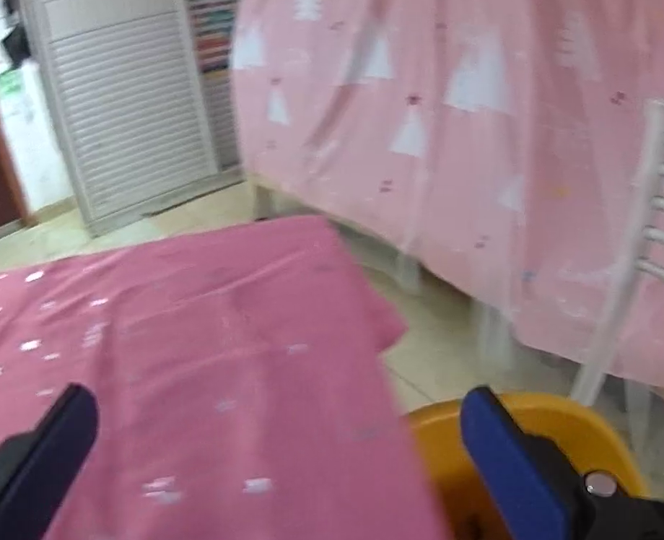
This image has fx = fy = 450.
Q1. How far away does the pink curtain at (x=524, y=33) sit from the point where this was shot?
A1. 82 centimetres.

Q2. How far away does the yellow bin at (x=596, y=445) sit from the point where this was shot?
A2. 29 centimetres.

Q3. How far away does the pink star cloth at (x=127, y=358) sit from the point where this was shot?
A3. 24 centimetres.

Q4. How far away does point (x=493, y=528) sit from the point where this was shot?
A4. 39 centimetres.

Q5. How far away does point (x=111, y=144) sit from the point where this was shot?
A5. 193 centimetres.

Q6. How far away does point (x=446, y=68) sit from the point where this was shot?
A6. 103 centimetres.

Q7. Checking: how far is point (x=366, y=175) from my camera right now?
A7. 132 centimetres.

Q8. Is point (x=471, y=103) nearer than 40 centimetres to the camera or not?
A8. No.

